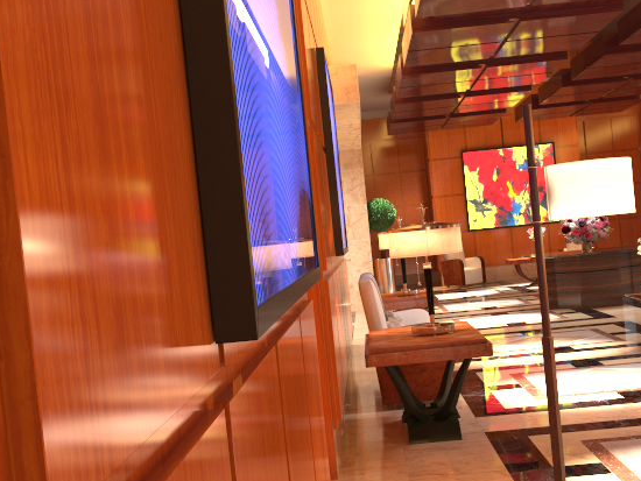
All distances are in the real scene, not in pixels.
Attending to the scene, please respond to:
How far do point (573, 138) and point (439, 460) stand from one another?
17.6m

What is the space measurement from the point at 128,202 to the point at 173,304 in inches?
7.5

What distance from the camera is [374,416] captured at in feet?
23.3

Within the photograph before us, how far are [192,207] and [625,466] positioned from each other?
423 cm

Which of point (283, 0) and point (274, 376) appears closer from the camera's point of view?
point (274, 376)

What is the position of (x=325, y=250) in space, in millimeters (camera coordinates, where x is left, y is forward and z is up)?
(-28, 5500, -57)

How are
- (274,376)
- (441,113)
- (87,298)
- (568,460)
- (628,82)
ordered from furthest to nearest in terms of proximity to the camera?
1. (441,113)
2. (628,82)
3. (568,460)
4. (274,376)
5. (87,298)

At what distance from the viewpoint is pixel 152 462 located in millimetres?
1021

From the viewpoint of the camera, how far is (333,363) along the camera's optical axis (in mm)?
5433

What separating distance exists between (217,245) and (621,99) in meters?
18.9

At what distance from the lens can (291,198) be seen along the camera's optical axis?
2397 mm

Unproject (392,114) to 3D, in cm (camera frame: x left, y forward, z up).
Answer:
(-125, 1806, 219)

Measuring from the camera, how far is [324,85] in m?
7.20

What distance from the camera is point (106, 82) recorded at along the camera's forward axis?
90cm

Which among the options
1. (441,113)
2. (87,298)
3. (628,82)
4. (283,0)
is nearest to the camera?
(87,298)

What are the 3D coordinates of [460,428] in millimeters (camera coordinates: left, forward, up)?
(-877, 6397, -1171)

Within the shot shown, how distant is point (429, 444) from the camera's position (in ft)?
19.7

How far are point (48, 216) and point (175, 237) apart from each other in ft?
1.51

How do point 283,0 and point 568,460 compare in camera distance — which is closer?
point 283,0

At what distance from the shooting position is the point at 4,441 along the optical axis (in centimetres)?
63

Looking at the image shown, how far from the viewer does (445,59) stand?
12597 mm

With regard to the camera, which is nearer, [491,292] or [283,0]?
[283,0]

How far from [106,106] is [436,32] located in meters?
10.2
